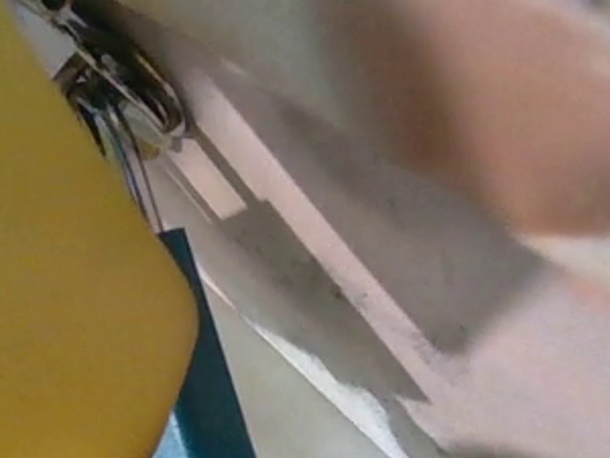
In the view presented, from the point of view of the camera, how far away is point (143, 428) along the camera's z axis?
60 millimetres

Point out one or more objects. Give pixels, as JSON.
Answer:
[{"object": "padlock", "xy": [208, 397]}, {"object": "box", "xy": [533, 31]}]

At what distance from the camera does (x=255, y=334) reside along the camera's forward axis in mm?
124

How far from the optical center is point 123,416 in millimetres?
57

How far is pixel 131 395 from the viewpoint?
0.058 m

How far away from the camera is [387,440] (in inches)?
4.13
